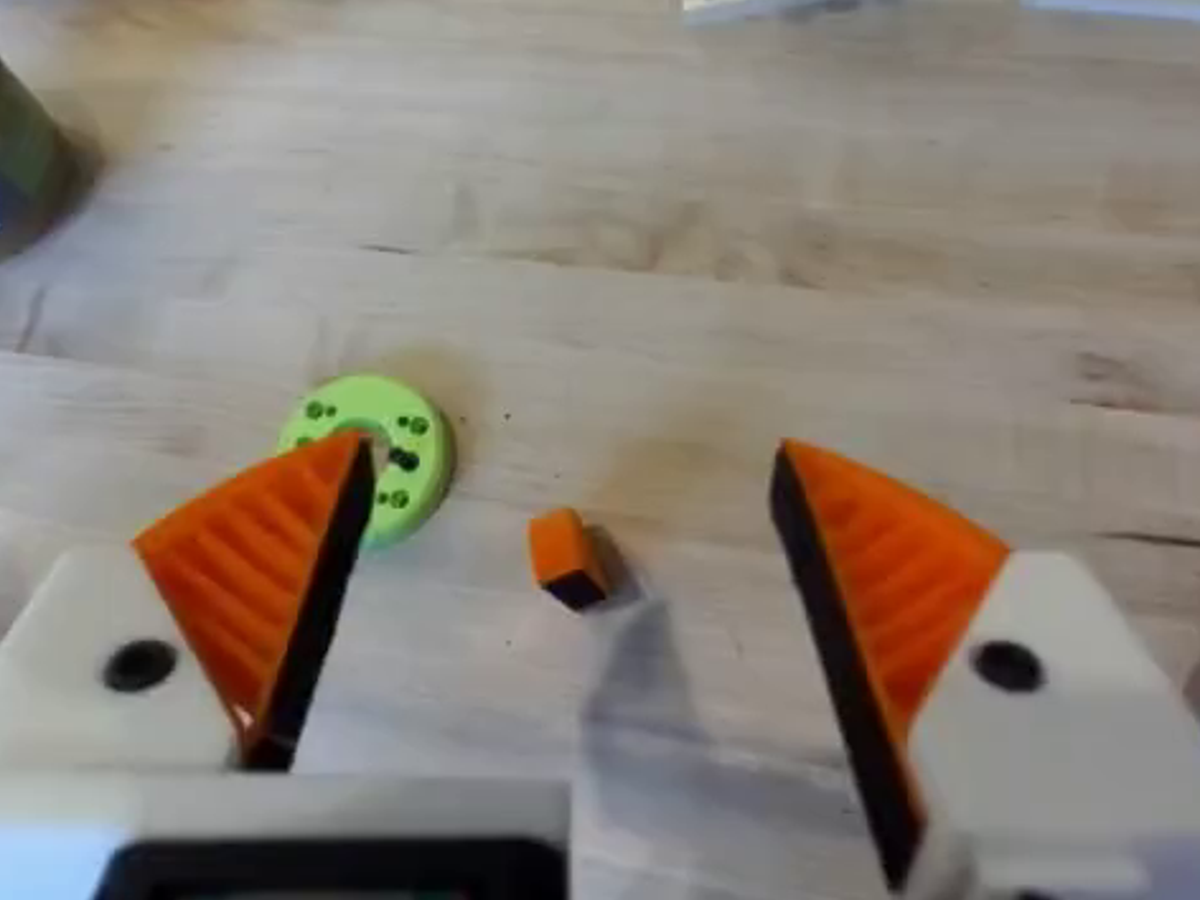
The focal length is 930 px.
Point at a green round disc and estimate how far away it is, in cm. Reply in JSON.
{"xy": [369, 405], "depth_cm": 47.0}
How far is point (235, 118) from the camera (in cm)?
57.5
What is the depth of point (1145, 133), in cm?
46.3
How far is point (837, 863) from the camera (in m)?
0.39
